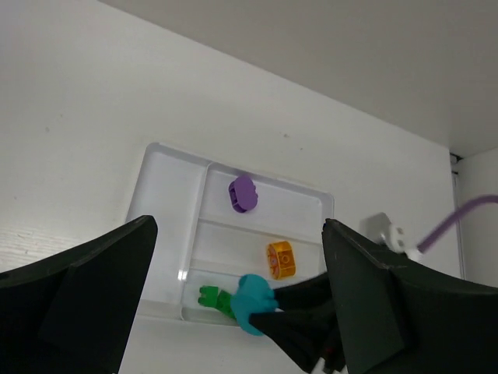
1. Is the green lego at 208,299 to the gripper's left or to its right?
(A) right
(B) left
B
2. How far off are the gripper fingertips from the purple lego at 241,188?
(A) 688 mm
(B) 1190 mm
(C) 2057 mm
(D) 398 mm
D
3. fingertips to the green lego at 208,299, forward component along the approach axis only?
(A) 93 mm
(B) 24 mm
(C) 12 mm
(D) 48 mm
A
